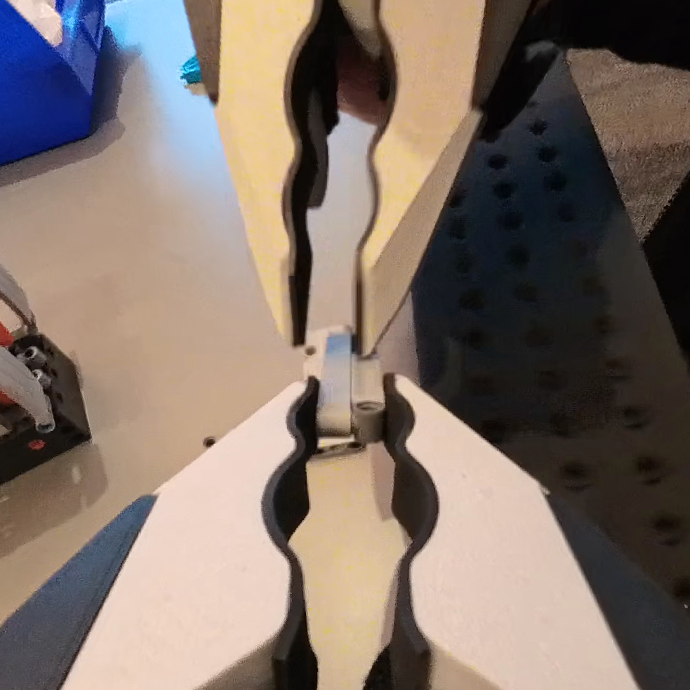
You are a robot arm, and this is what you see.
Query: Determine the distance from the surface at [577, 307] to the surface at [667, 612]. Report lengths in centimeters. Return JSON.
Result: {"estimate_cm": 17.8}
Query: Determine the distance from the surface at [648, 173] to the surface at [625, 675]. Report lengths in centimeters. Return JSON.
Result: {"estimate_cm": 151.7}
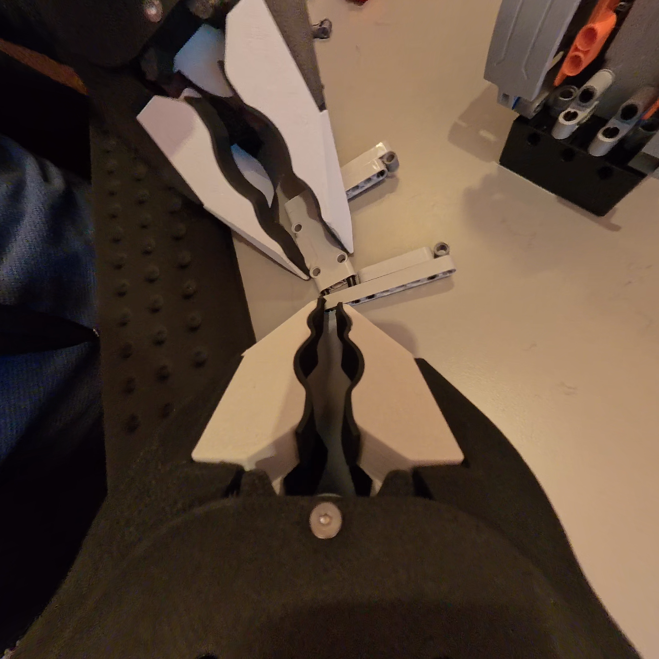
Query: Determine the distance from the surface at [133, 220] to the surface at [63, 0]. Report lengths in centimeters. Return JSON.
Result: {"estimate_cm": 11.2}
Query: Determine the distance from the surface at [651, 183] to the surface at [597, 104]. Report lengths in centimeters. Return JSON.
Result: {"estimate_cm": 4.9}
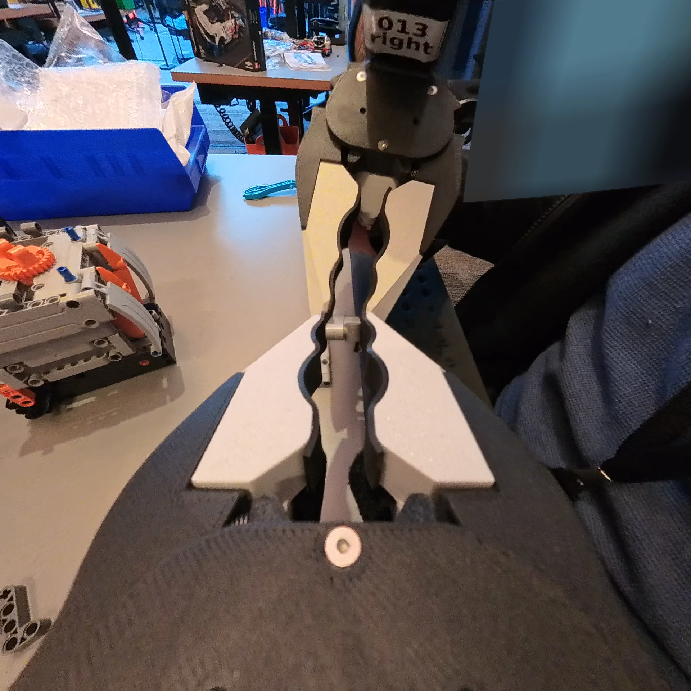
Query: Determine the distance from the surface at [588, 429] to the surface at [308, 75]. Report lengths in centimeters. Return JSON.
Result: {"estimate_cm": 168.6}
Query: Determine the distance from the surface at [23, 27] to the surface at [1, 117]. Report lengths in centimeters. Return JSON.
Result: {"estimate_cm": 271.8}
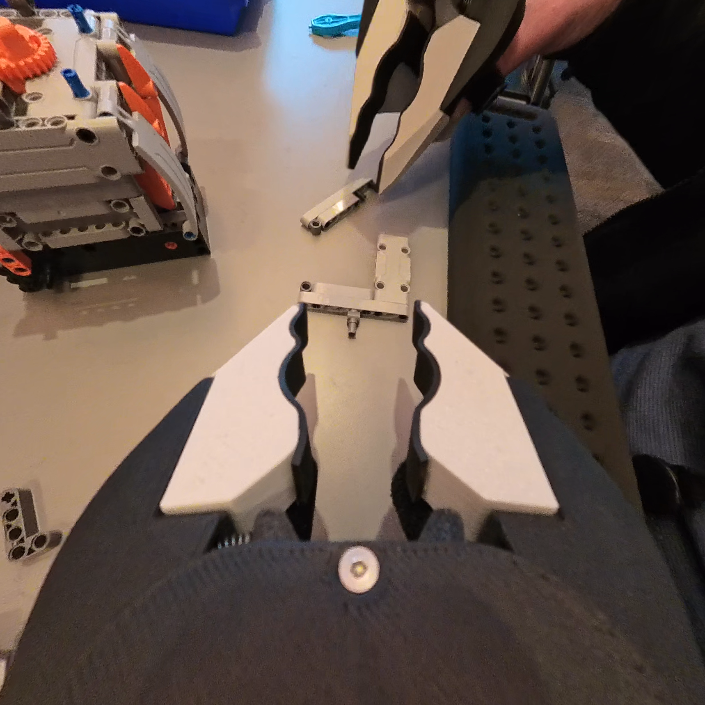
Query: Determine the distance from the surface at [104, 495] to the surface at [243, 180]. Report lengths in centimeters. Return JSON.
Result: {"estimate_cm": 24.7}
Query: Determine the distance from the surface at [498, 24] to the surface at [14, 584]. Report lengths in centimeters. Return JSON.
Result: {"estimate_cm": 34.1}
